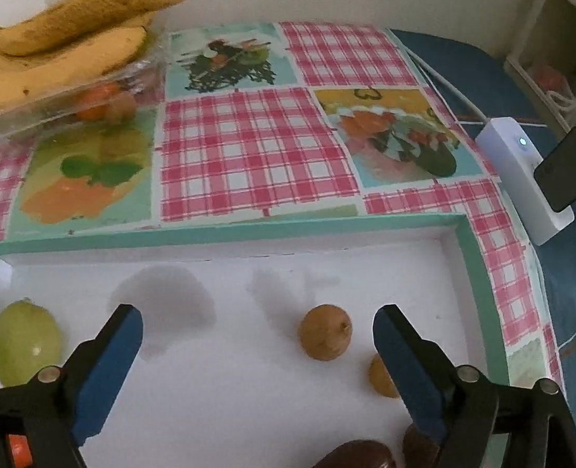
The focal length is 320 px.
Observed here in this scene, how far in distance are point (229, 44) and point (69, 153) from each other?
0.193 m

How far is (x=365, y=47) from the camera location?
302mm

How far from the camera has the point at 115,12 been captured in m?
0.174

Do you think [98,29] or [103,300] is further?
[98,29]

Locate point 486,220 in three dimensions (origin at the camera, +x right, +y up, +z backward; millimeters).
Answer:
(150, 9, -208)

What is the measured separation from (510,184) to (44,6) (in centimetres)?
50.5

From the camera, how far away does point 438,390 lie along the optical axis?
0.218 ft

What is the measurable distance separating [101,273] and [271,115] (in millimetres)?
168

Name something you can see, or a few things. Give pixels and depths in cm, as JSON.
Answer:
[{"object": "green apple", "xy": [22, 348], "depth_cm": 10.7}]

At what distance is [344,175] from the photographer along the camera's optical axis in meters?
0.208

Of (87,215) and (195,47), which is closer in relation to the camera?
(87,215)

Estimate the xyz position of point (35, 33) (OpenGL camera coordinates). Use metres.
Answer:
(-0.195, 0.159, -0.156)

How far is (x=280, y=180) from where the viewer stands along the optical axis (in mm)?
202

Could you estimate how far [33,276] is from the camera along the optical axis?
153 mm

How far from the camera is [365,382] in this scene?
155 mm

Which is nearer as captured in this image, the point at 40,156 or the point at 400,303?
the point at 400,303

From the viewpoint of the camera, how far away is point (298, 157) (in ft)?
0.695

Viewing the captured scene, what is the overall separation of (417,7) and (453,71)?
104 mm
